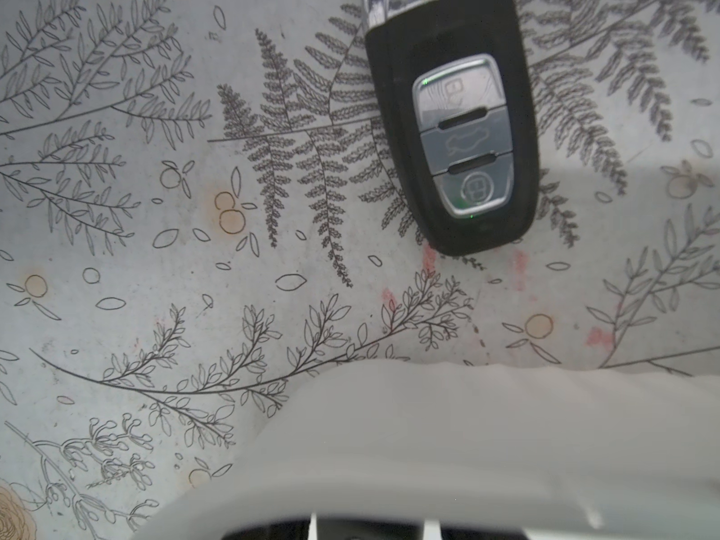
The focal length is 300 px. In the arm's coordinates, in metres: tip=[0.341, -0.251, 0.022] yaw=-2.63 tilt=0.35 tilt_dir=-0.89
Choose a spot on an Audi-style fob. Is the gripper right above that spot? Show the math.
Audi-style fob: pixel (456, 136)
Spot straight below the gripper: (371, 418)
Error right in the picture ~ 0.023 m
Error up in the picture ~ 0.084 m
Picture right, in the arm's axes = (cos(yaw), sin(yaw)) = (cos(-2.63), sin(-2.63)) = (-0.872, -0.490)
Picture up, in the arm's axes = (-sin(yaw), cos(yaw)) = (0.490, -0.872)
Move = error right * picture right + error up * picture up = 0.023 * (-0.872, -0.490) + 0.084 * (0.490, -0.872) = (0.021, -0.085) m
Goal = tip + move = (0.341, -0.251) + (0.021, -0.085) = (0.362, -0.336) m
Distance to move = sqrt(0.021**2 + (-0.085)**2) = 0.088 m
Lined up (within 0.02 m)? 0.088 >= 0.02, so no
